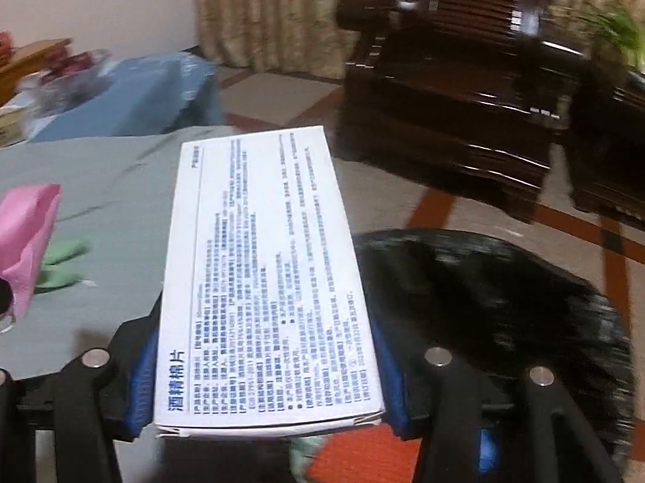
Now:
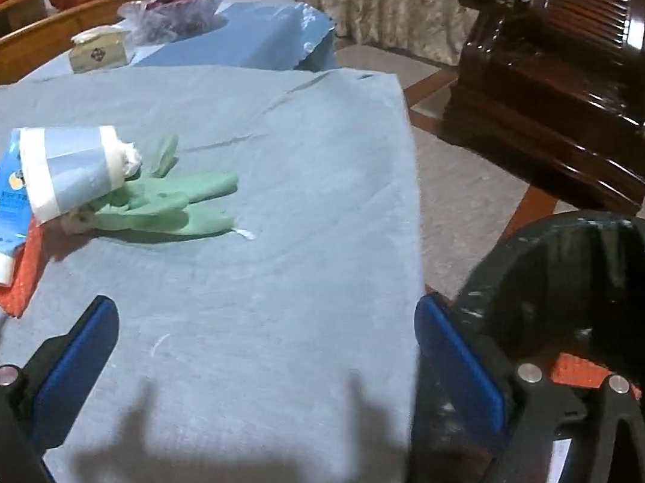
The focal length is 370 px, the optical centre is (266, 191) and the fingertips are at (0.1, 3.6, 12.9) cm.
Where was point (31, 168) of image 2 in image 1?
out of view
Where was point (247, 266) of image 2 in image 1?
[88, 306]
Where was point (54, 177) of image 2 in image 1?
out of view
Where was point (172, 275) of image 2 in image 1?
[41, 317]
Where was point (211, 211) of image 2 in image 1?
[68, 268]
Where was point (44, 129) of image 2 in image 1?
out of view
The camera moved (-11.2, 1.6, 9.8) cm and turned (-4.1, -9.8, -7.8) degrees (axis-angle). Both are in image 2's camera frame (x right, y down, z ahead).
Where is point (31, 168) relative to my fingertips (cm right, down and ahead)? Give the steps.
Same point in image 1: out of view, so can't triangulate
Estimated depth ≈ 22.1 cm
Right of the camera ≈ -16.5 cm
Down from the camera ≈ -1.6 cm
Offset = (right, down, depth) − fingertips = (-16.5, -1.6, 22.1) − (0.1, 3.6, 12.9) = (-16.6, -5.2, 9.2) cm
Between the fingers? no
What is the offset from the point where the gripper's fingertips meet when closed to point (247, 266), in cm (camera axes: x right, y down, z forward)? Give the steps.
Same point in image 1: (88, 306)
Lens distortion: too large to triangulate
Estimated depth ≈ 24.3 cm
Right of the camera = (x − centre x) × depth / focal length = (247 − 266) × 24.3 / 370 = -1.2 cm
Down from the camera = (y − centre y) × depth / focal length = (266 − 191) × 24.3 / 370 = 4.9 cm
Offset = (right, down, depth) − fingertips = (-1.2, 4.9, 24.3) − (0.1, 3.6, 12.9) = (-1.3, 1.3, 11.4) cm
Between the fingers? no
